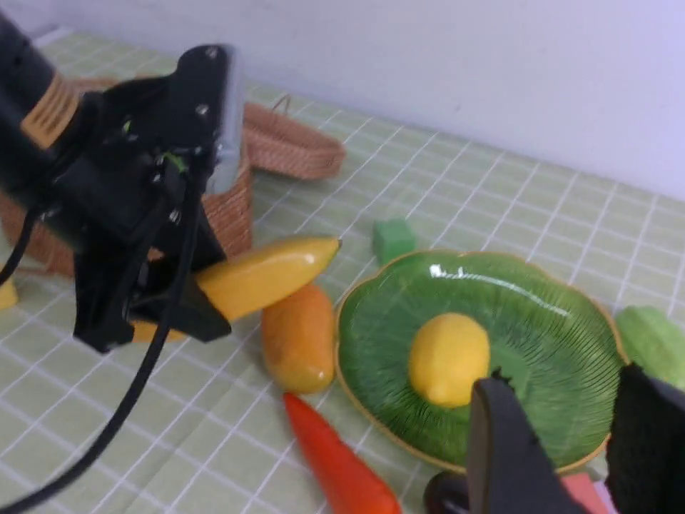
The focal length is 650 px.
* **the lemon near (450,348) span across:** 2.5 inches
* **dist the basket near (295,150) to the lemon near (450,348):** 11.8 inches
* **camera range to the basket near (295,150):** 28.0 inches
